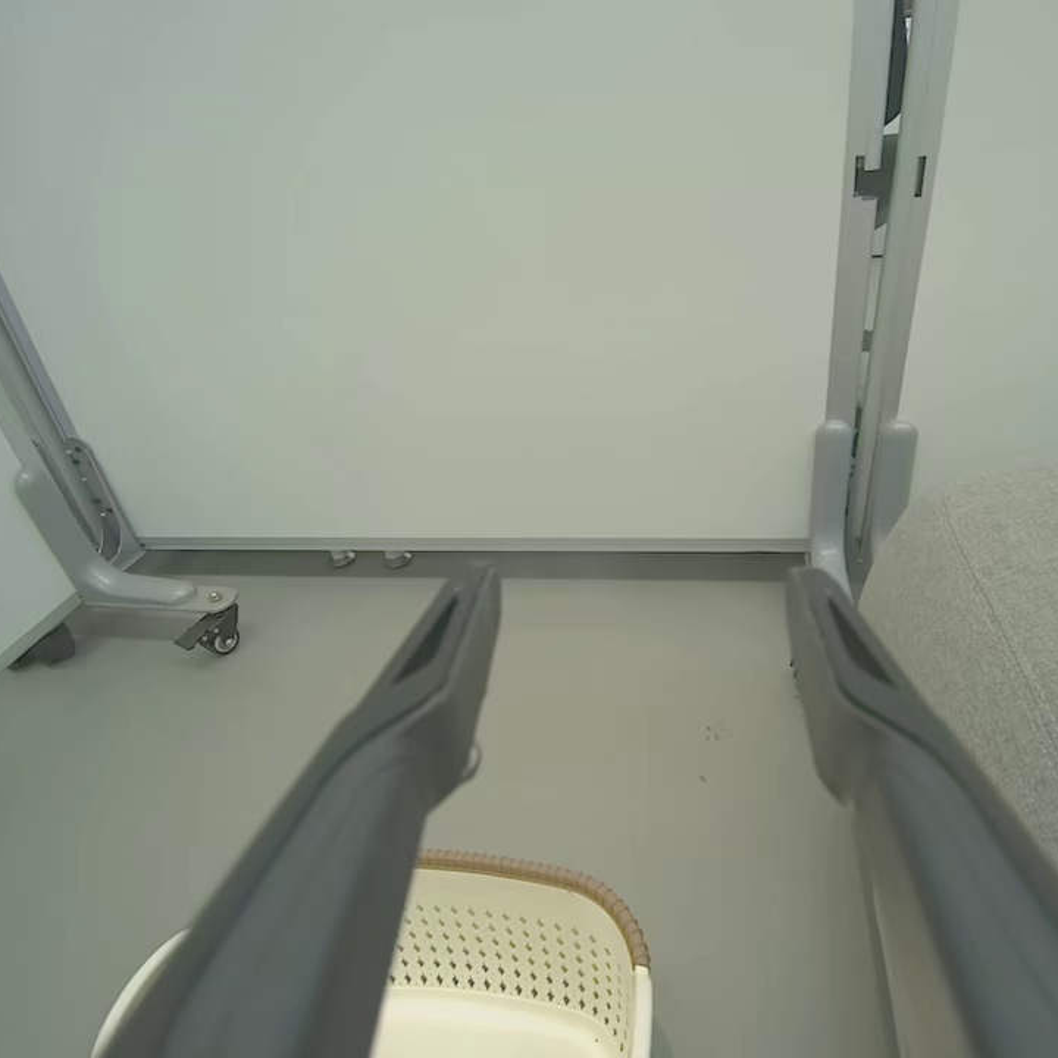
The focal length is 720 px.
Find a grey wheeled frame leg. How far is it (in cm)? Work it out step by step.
Pixel: (109, 585)
Edge pixels: (33, 519), (236, 642)
Span in pixels = sqrt((236 - 33)^2 + (642 - 519)^2) = 237 px
Real span ≈ 27.5 cm
Distance from the camera = focal length * real span / span in pixels = 720 * 27.5 / 237 = 83.5 cm
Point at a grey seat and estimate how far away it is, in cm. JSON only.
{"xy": [1044, 563], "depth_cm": 39.1}
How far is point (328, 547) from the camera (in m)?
0.986
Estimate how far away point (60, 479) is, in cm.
88.5
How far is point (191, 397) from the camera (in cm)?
88.2
